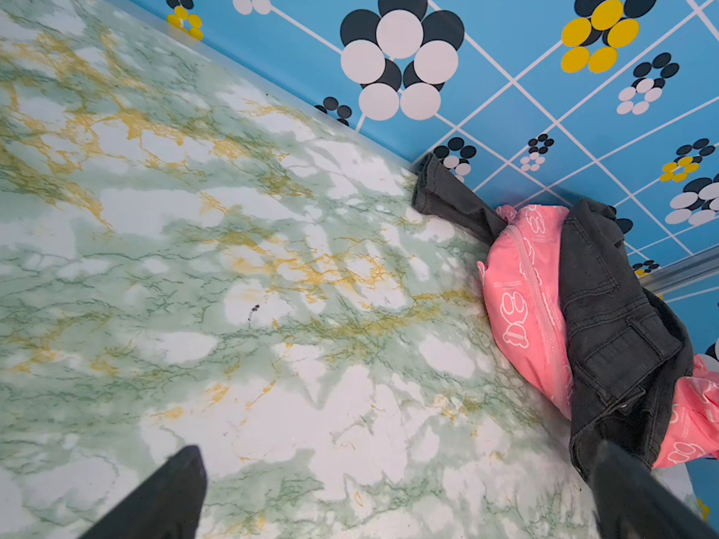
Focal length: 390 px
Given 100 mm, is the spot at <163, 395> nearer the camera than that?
No
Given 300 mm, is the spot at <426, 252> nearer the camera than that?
No
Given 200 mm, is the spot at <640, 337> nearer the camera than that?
No
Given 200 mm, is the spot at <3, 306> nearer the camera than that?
No
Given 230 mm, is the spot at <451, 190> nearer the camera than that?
No
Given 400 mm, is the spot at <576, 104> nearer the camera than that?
No
